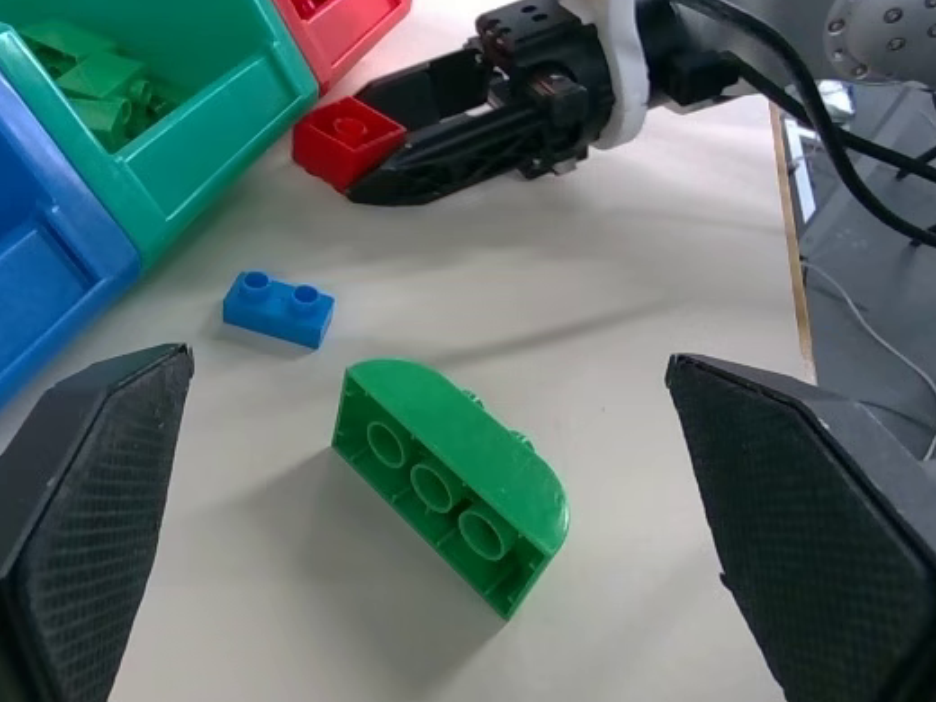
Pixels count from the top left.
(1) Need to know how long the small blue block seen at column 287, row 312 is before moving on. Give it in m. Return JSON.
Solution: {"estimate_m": 0.030}
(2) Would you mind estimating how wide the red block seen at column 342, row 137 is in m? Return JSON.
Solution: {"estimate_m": 0.033}
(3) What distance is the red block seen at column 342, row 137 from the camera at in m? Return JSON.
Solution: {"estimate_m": 0.257}
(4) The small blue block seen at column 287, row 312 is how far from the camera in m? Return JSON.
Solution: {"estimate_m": 0.201}
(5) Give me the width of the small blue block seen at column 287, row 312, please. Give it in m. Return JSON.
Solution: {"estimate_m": 0.016}
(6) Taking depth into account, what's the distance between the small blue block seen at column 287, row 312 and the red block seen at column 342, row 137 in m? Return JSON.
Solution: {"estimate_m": 0.086}
